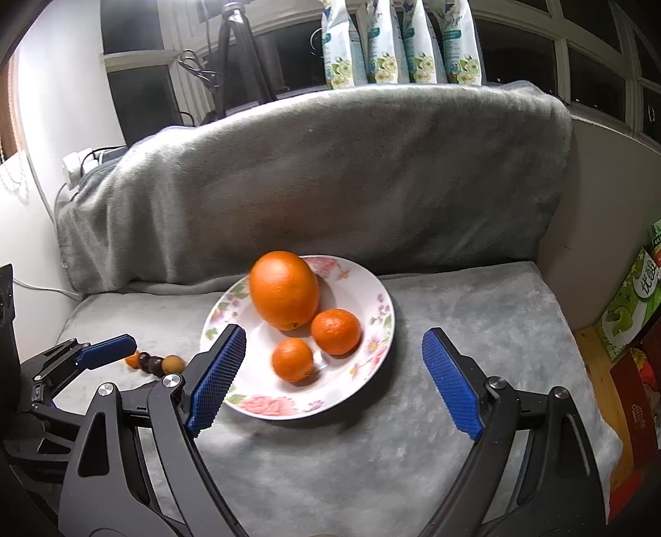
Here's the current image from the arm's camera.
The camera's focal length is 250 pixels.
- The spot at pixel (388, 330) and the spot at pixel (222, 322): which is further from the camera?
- The spot at pixel (222, 322), by depth.
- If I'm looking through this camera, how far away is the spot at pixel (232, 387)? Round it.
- 18 cm from the camera.
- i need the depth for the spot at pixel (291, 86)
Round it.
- Its depth is about 82 cm.
